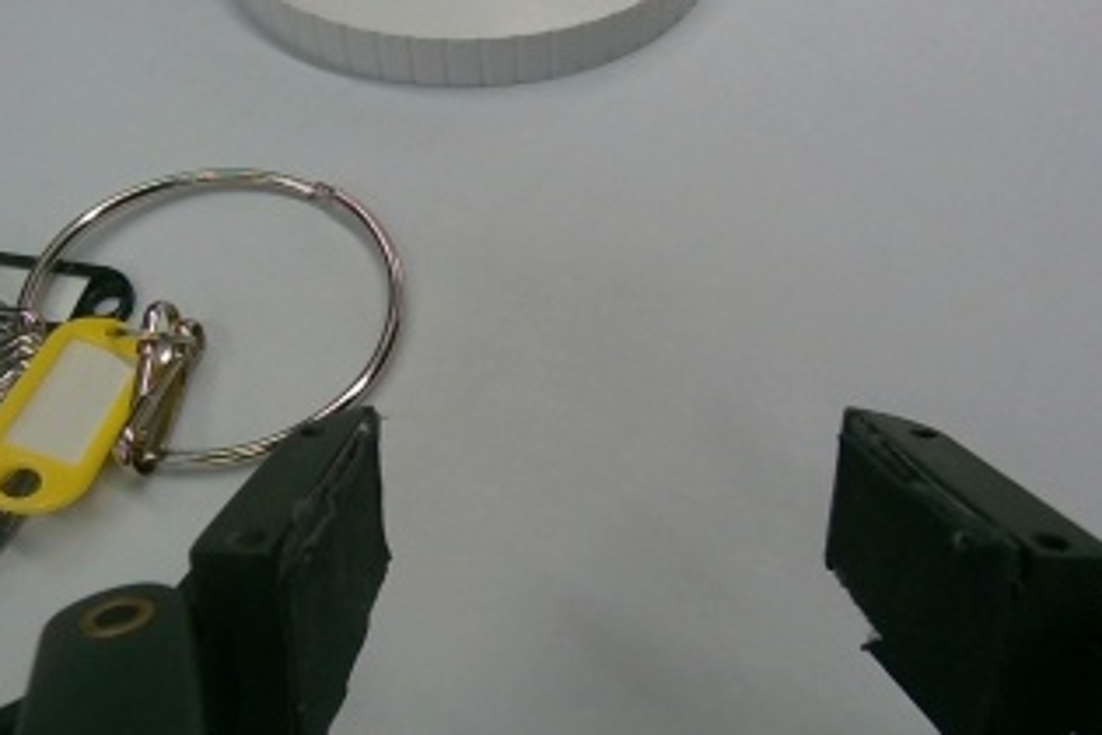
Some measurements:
How far should the jaws open to grab the yellow tag, in cm? Leave out the unit.
=> 2.2
How long would the yellow tag be if I held it up to a ruler, in cm? Leave out the unit.
=> 4.5
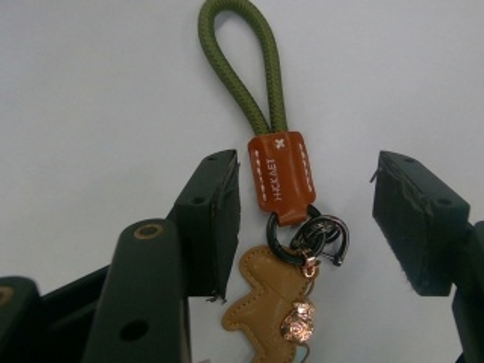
How far should the jaws open to grab the tan leather charm near x=286, y=192, in cm? Leave out the unit.
=> 2.5
How long would the tan leather charm near x=286, y=192 be if I held it up to a ruler, in cm? Leave out the unit.
=> 4.0
